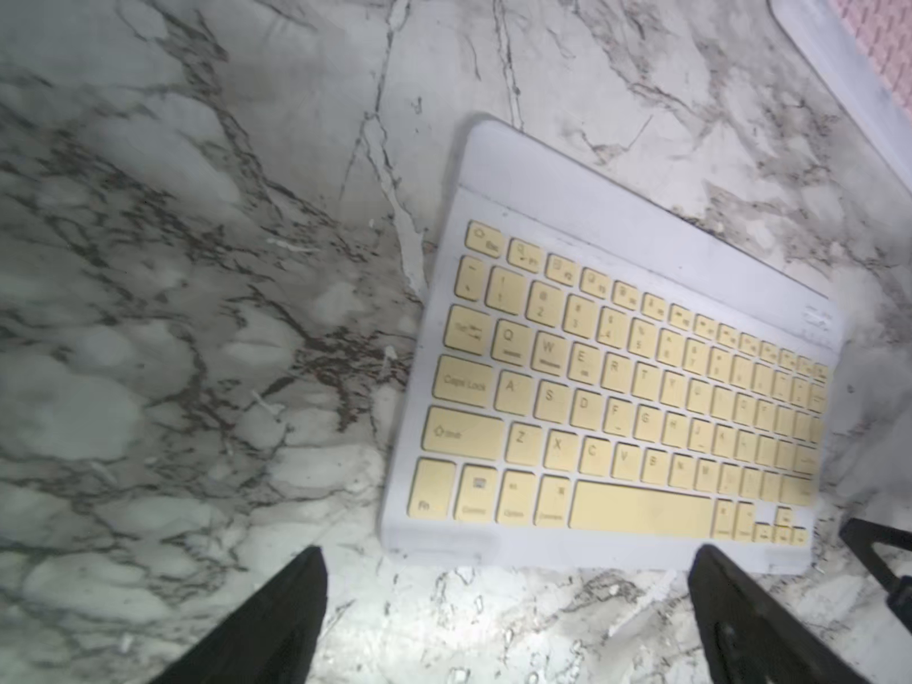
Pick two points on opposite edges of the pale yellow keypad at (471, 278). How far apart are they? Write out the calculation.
Physical size ~ 1.4 cm
Endpoints: (467, 299), (475, 258)
Apparent size = sqrt((475 - 467)**2 + (299 - 258)**2) = 42 px
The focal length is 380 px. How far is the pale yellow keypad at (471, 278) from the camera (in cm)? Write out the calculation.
Distance from the camera = focal length * physical size / apparent size = 380 * 1.4 / 42 = 12.7 cm
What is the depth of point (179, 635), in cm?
10.6
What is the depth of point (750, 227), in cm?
20.5
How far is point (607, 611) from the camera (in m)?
0.167
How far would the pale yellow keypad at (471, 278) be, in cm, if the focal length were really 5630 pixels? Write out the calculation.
Distance from the camera = focal length * physical size / apparent size = 5630 * 1.4 / 42 = 187.7 cm
